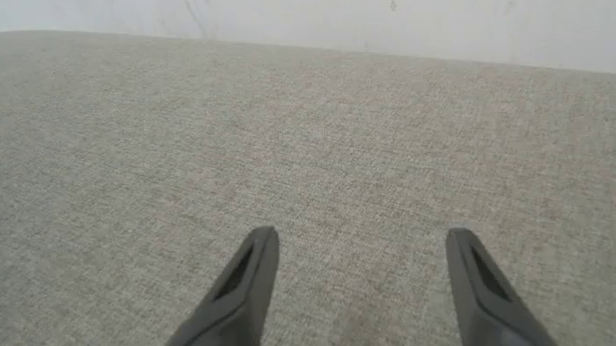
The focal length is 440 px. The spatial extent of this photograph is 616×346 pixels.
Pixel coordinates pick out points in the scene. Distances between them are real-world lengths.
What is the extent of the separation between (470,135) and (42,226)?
177 millimetres

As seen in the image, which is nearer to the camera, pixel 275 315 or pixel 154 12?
pixel 275 315

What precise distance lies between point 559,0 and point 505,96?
180mm

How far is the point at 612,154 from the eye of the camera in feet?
0.536

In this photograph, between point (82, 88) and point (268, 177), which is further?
point (82, 88)

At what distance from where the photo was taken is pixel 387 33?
0.440 meters

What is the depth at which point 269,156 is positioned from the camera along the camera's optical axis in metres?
0.197

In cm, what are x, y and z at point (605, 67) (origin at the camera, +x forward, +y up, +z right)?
(34.5, 9.0, 25.0)

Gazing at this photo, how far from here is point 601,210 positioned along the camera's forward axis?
13.9 centimetres

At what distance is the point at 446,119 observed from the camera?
0.675ft

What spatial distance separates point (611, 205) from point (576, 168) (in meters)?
0.023

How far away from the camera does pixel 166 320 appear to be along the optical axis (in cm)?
13.4

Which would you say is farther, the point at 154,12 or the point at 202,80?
the point at 154,12

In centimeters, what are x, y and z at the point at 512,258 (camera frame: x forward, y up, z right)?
(12.9, -2.6, 6.2)

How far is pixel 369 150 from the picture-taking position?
189 millimetres

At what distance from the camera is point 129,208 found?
18.2 cm

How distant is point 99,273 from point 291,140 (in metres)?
0.092

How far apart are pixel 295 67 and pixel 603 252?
8.41 inches

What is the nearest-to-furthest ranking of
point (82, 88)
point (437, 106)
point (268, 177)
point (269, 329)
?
point (269, 329)
point (268, 177)
point (437, 106)
point (82, 88)

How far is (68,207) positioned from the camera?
0.189 metres

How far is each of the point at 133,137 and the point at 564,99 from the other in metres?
0.216

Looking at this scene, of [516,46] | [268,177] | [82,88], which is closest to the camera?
[268,177]

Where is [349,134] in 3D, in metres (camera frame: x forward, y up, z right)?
(0.202, 0.018, 0.019)
